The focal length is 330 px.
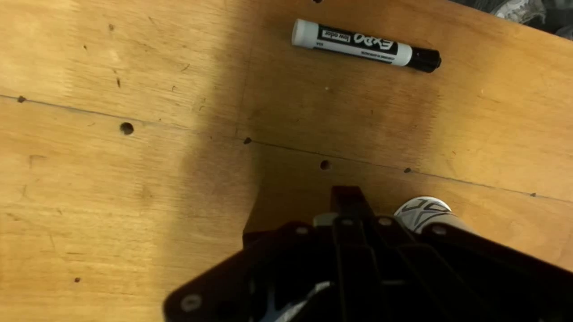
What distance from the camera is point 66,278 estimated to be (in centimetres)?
26.7

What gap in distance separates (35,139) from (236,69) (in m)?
0.153

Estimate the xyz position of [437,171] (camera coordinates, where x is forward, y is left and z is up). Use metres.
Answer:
(0.303, -0.138, -0.008)

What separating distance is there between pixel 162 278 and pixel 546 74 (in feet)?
1.263

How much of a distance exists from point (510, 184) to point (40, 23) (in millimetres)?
412

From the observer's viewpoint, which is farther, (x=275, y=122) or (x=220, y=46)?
(x=275, y=122)

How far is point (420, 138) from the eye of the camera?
0.955 feet

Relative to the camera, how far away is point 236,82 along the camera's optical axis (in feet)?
0.823

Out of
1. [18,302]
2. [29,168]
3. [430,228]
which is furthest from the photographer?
[18,302]

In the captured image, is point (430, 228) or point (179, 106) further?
point (179, 106)

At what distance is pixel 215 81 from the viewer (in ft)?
0.813

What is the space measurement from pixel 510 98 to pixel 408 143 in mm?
103

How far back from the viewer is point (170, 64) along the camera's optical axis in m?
0.239

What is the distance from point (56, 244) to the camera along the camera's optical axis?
0.847ft

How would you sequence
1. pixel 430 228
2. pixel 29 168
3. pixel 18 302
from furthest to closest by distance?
pixel 18 302 > pixel 29 168 > pixel 430 228

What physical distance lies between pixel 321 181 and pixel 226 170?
0.267 ft

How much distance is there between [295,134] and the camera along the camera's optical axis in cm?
27.0

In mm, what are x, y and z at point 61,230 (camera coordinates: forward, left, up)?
(256, 177, -52)

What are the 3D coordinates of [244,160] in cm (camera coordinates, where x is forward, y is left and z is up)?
(26.8, 3.6, 0.2)

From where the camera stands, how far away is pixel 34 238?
10.00 inches

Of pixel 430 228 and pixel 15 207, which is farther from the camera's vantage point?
pixel 15 207

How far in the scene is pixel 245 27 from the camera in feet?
0.793

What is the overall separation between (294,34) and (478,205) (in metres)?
0.242
